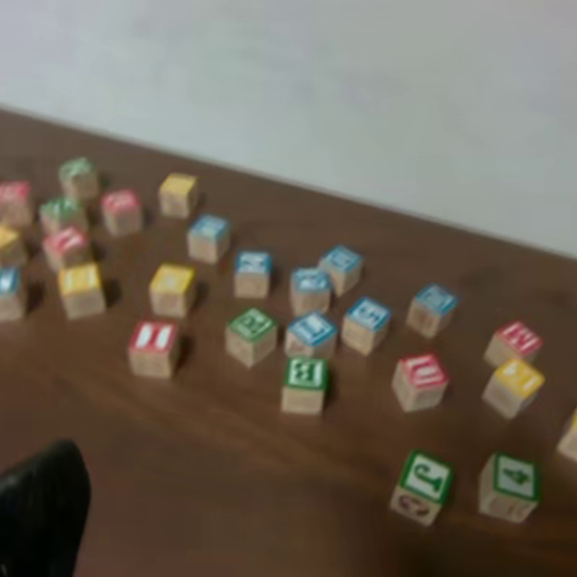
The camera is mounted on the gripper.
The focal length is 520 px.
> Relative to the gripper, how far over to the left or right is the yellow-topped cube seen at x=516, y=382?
Roughly 139 millimetres to the right.
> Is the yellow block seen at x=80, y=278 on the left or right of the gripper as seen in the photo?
Left.
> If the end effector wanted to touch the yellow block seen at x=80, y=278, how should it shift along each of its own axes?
Move the gripper 216 millimetres to the left, 104 millimetres down and 326 millimetres forward.
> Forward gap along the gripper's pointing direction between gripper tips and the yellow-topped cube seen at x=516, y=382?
264 millimetres more.
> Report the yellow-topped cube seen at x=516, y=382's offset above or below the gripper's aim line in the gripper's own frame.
The gripper should go 163 millimetres down.
